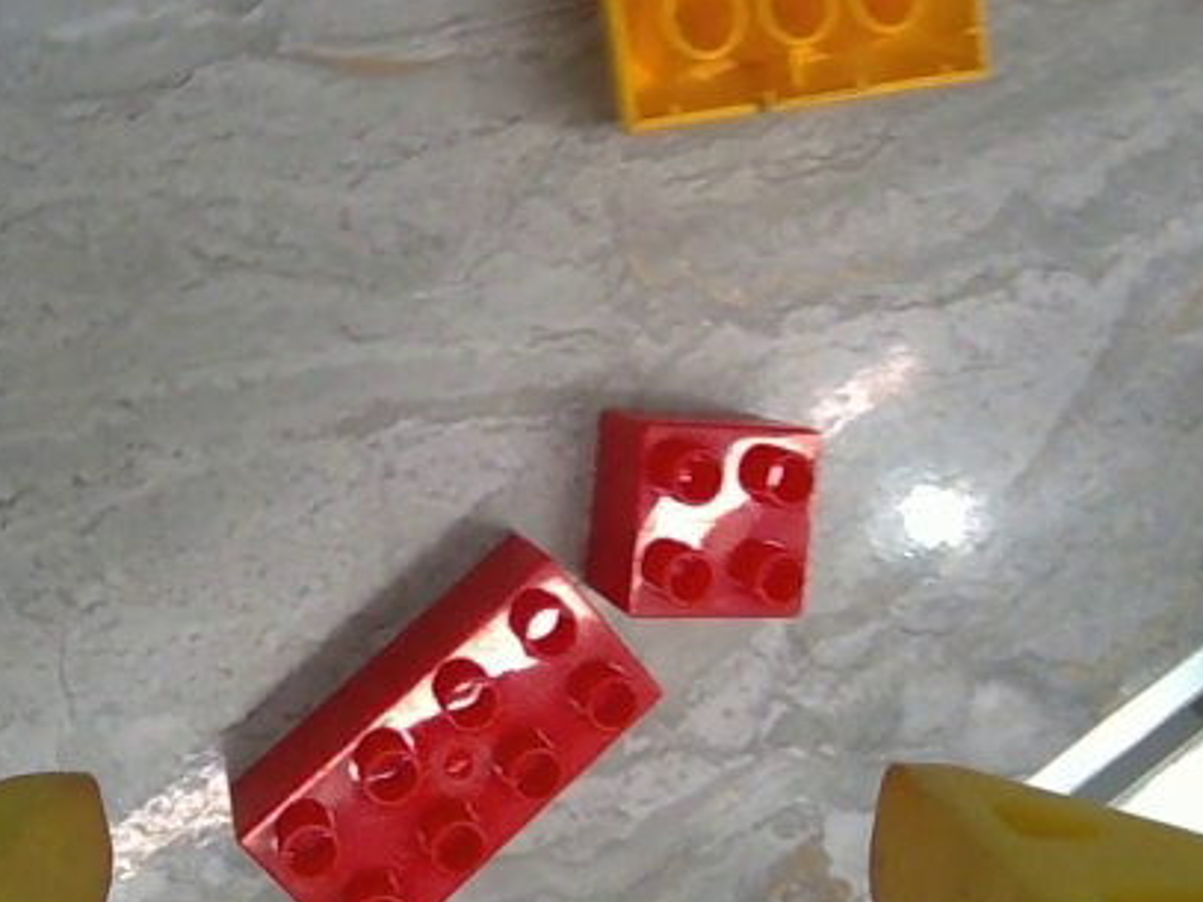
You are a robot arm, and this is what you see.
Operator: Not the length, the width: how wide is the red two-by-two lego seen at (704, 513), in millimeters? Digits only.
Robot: 36
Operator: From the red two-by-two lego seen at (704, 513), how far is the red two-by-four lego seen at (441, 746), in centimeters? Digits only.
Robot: 5.5
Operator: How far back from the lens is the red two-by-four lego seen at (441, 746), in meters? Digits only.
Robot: 0.179
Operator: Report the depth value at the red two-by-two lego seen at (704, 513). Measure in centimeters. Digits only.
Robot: 18.5
